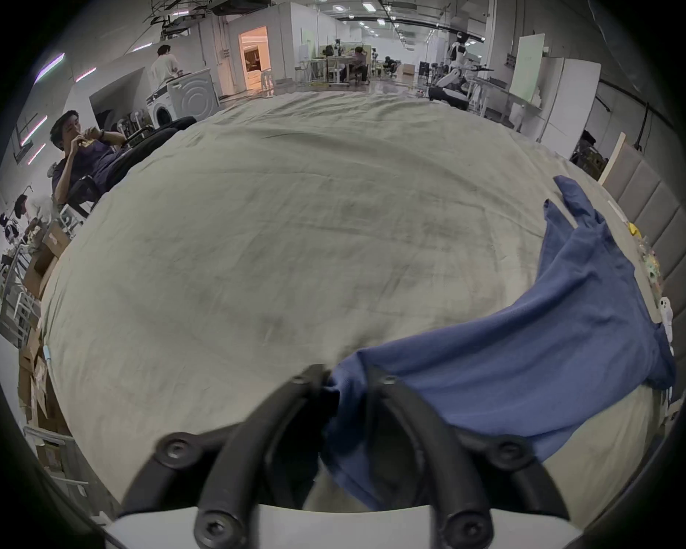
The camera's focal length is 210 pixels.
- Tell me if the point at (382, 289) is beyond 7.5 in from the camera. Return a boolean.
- false
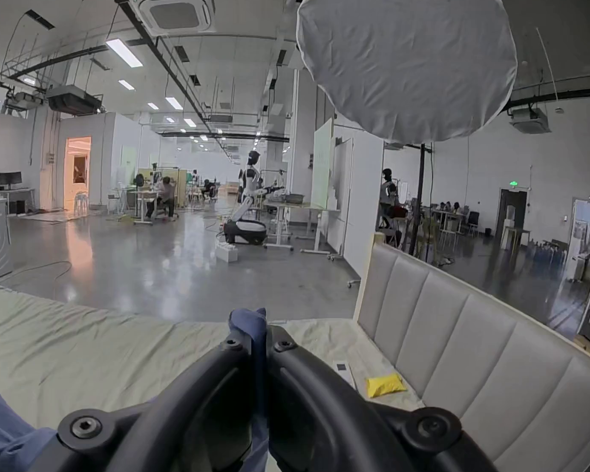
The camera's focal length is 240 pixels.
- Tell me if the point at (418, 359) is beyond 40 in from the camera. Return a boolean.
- false
